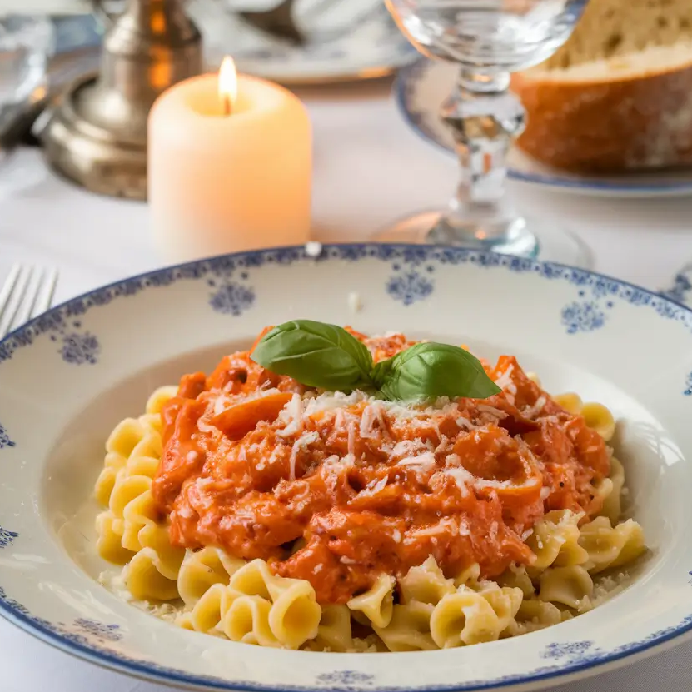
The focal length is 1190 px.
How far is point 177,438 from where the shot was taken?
1704 mm

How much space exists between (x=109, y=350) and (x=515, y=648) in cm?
93

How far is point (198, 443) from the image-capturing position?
5.52ft

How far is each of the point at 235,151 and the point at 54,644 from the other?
1322 millimetres

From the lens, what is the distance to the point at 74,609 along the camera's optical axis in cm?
138

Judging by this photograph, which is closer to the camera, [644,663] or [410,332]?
[644,663]

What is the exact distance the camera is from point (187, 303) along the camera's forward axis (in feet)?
6.78

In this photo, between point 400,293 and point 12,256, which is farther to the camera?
point 12,256

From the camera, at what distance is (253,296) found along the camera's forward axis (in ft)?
6.89

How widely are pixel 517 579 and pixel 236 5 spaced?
2235 mm

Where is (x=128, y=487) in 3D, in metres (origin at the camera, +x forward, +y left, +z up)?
(1.72, 0.31, -0.20)

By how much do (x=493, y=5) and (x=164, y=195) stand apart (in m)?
0.77

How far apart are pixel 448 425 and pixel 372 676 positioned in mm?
437

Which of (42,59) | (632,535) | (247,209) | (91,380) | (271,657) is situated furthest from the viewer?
(42,59)

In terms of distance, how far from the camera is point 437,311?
2097mm

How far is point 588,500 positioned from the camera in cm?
169

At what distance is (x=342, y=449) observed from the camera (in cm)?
159

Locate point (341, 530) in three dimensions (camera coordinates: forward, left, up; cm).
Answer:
(151, 1, -23)

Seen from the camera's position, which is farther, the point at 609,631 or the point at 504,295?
the point at 504,295

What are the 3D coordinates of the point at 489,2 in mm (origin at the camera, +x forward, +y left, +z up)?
(2337, -285, 683)

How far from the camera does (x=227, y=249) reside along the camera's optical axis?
2463mm

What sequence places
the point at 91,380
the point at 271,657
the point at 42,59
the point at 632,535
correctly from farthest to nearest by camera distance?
the point at 42,59
the point at 91,380
the point at 632,535
the point at 271,657

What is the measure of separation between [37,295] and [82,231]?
43 centimetres
